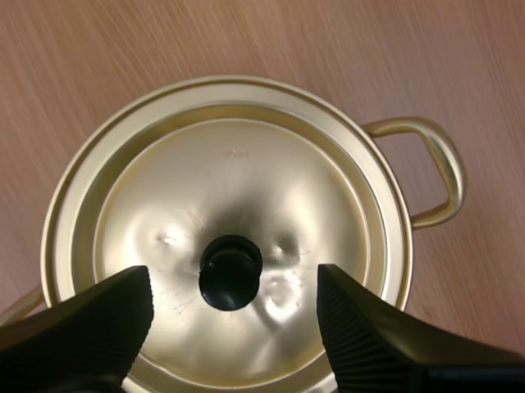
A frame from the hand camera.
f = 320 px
What's the depth of the black knob at [230, 273] in this frame in millimeters? Digits only.
=> 121
The black knob at [230, 273] width in millimeters? Digits only.
=> 24
